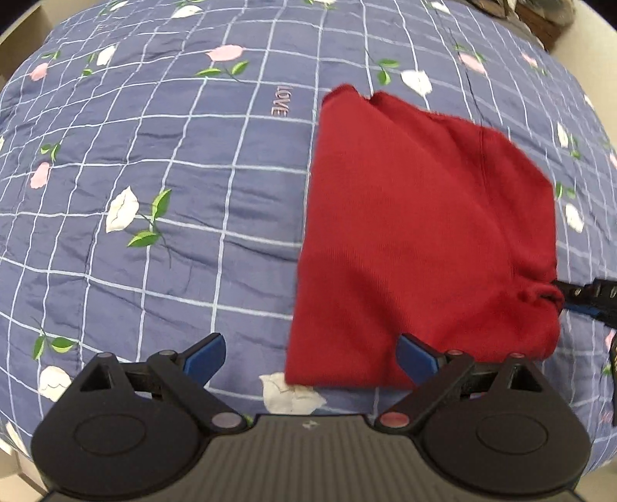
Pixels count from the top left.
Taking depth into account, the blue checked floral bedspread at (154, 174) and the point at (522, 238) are 13.7 in apart.
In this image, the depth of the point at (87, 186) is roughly 9.3 in.
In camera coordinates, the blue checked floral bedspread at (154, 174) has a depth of 9.6 in.
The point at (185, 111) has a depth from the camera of 10.4 in.
